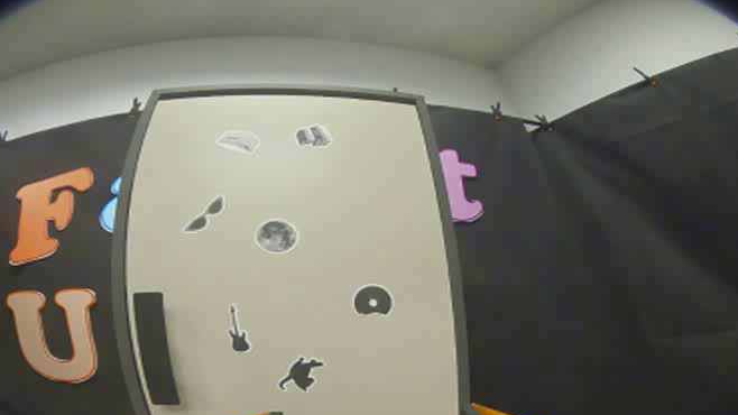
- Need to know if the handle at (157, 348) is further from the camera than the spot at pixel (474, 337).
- nope
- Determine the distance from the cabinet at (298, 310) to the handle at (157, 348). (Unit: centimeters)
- approx. 16.4 cm
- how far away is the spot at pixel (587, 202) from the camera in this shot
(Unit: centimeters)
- approx. 103.5 cm
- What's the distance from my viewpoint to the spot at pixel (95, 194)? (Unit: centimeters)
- approx. 83.4 cm
